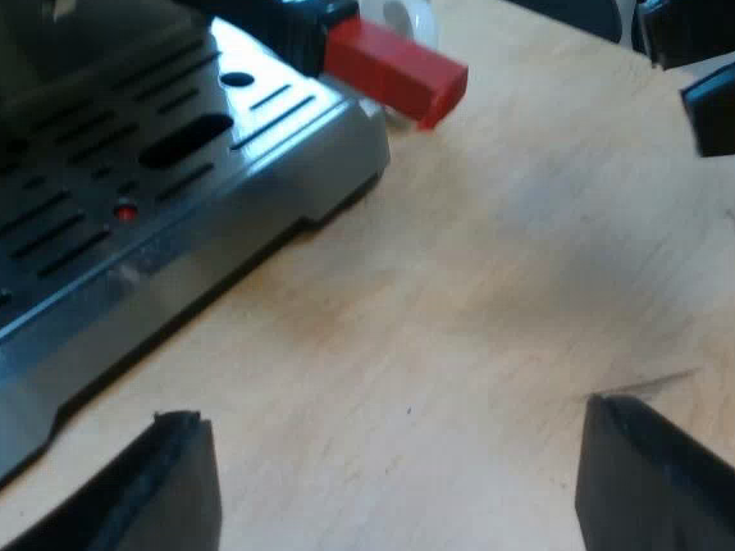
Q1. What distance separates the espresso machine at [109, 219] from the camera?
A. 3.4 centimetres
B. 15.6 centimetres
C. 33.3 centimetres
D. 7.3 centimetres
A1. C

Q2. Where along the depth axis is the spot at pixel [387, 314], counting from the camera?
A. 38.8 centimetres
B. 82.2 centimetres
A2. A

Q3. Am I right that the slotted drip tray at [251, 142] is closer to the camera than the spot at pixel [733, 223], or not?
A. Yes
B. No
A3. A

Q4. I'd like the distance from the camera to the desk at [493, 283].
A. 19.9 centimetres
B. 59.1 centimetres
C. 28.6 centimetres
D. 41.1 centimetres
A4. D

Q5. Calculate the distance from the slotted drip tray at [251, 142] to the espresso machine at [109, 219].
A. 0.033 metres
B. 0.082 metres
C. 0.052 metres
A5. B

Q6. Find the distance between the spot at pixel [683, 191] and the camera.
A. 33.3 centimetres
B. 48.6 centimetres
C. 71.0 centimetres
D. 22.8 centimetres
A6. B

